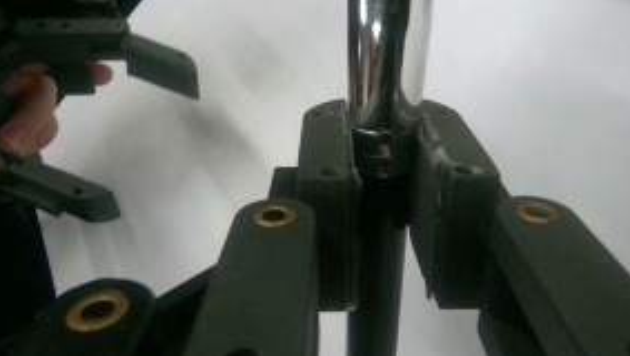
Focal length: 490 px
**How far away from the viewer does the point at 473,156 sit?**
8.1 centimetres

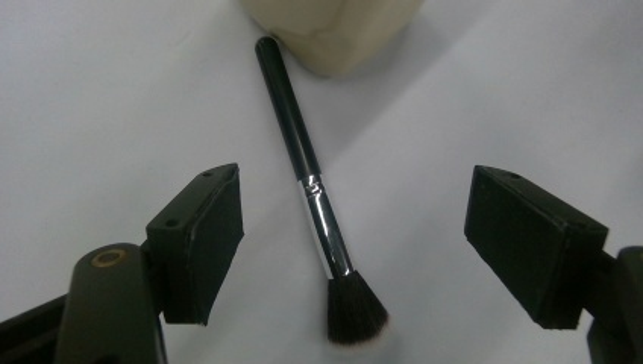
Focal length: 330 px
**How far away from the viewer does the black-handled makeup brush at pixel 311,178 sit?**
15.2 centimetres

